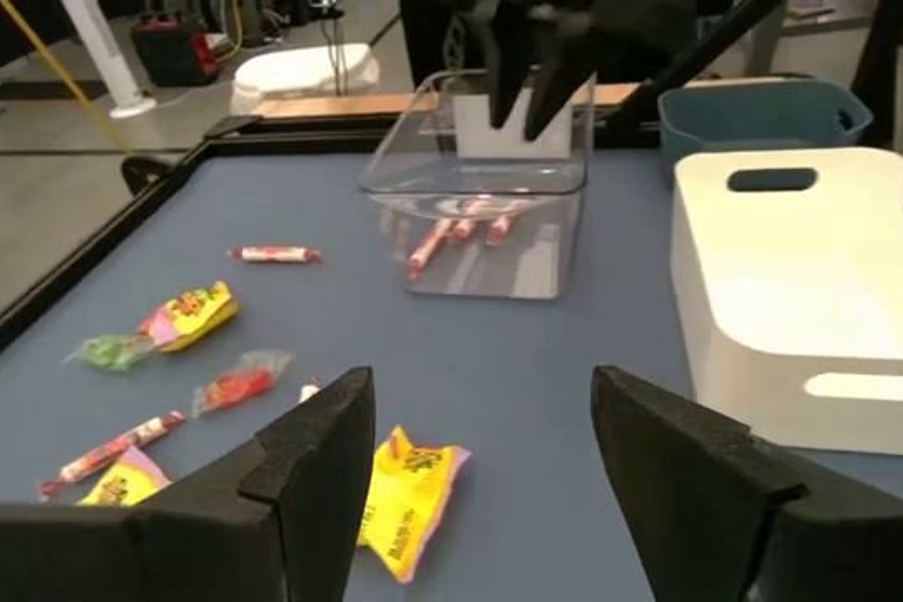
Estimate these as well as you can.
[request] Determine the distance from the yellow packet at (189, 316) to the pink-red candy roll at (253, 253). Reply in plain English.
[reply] approx 9.7 cm
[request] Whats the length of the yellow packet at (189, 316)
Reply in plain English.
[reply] It's about 6.8 cm long.
